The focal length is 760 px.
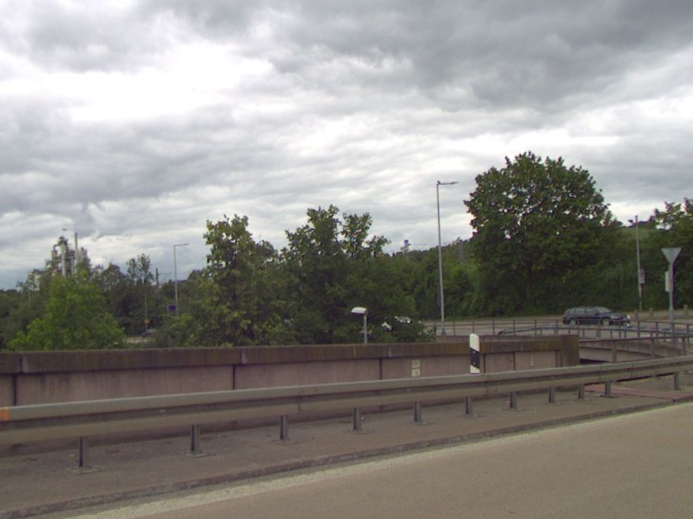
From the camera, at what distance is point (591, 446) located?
916 centimetres

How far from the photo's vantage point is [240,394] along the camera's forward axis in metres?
7.63

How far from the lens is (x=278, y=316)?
37620mm

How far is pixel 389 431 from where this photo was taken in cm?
931

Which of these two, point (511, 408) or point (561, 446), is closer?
point (561, 446)

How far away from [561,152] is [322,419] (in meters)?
77.0

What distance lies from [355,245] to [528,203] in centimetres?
4057

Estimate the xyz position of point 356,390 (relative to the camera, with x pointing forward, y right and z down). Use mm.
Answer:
(9153, 101, 1524)

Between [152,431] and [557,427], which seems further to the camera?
[557,427]

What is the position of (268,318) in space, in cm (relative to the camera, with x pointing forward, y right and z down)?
(3704, -387, 277)

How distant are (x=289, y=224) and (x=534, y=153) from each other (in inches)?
1734

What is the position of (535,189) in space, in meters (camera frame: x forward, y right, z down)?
(79.39, 18.08, -6.48)

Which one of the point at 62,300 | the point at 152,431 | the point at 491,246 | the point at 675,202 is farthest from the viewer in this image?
the point at 491,246

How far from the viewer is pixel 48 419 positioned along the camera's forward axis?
236 inches

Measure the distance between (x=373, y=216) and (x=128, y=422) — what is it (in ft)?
125

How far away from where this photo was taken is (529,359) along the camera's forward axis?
15.1 meters

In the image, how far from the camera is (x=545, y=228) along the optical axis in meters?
80.7

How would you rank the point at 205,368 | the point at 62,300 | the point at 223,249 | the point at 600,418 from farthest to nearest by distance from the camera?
the point at 223,249
the point at 62,300
the point at 600,418
the point at 205,368

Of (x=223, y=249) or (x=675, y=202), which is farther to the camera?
(x=675, y=202)

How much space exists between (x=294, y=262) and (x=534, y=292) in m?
46.9

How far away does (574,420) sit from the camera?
11565 millimetres

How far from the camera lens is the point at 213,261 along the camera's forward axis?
132ft

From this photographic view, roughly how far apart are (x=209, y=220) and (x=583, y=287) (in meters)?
50.1
